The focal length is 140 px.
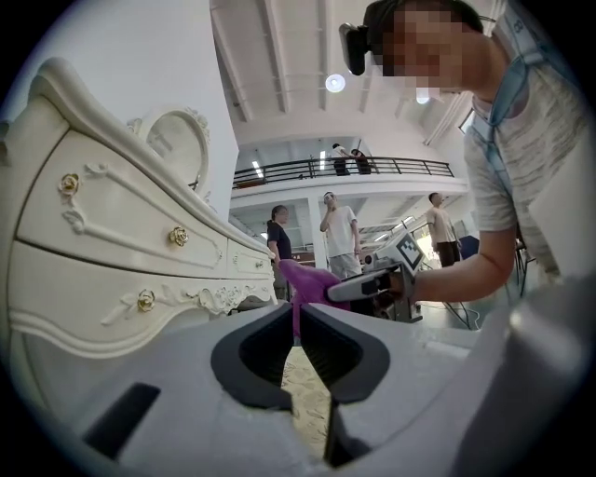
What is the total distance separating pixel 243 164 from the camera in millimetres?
4031

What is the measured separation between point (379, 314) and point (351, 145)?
5.137 meters

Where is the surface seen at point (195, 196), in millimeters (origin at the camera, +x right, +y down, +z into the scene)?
(-196, -75, 225)

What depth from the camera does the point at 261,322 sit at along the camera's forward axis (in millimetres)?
72

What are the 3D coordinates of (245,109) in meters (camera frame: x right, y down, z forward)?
(-1.606, -3.787, 3.209)

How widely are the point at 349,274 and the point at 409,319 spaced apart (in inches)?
57.12

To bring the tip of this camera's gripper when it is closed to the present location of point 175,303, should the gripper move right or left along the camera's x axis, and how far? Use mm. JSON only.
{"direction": "left", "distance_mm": 202}

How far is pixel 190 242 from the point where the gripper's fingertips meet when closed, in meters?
0.247

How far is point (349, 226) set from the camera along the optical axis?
1692mm

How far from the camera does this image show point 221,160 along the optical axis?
1.010 metres

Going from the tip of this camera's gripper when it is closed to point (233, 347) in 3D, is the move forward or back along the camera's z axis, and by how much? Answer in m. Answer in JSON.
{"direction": "back", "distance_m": 0.061}

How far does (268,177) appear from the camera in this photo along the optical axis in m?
3.661

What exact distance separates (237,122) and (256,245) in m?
5.130

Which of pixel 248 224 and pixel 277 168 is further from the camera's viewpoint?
pixel 248 224

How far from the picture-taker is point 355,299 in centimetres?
18.7

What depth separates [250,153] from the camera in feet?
13.224

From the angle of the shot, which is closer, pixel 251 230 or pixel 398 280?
pixel 398 280

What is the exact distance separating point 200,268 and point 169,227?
112 mm

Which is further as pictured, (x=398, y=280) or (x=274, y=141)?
(x=274, y=141)

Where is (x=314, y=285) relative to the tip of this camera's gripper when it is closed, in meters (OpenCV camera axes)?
(0.015, 0.021, 0.090)

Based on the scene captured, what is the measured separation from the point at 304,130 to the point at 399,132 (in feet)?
10.655

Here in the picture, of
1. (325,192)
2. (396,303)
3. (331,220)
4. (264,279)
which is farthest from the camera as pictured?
(325,192)

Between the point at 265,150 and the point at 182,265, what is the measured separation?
479.0 centimetres

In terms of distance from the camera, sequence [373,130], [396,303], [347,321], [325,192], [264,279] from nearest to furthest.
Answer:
[347,321] → [396,303] → [264,279] → [325,192] → [373,130]

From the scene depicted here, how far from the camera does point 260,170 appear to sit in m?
3.785

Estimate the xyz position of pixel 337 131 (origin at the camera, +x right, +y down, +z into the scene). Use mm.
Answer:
(1190, -3205, 3674)

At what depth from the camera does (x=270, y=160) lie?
401.1 centimetres
